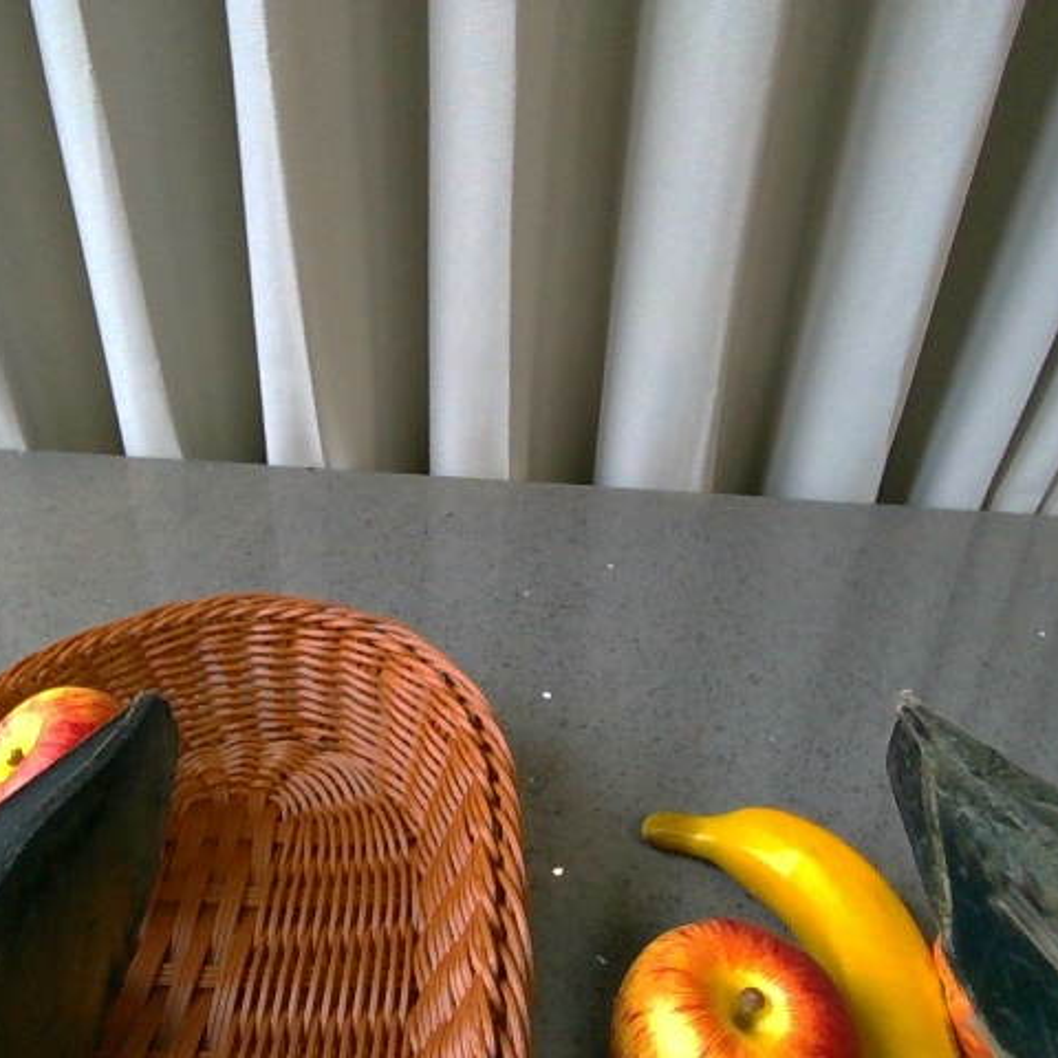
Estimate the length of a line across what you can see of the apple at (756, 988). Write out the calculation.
Actual span ≈ 6.5 cm
Endpoints: (620, 988), (836, 988)
Apparent span = 836 − 620 = 216 px
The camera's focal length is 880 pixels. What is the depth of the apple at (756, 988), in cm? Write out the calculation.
Distance = focal length × actual span ÷ apparent span = 880 × 6.5 ÷ 216 = 26.5 cm
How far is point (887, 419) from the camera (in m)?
0.618
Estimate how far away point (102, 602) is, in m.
0.537
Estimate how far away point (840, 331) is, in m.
0.597
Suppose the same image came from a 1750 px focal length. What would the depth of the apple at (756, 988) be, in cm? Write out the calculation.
Distance = focal length × actual span ÷ apparent span = 1750 × 6.5 ÷ 216 = 52.7 cm
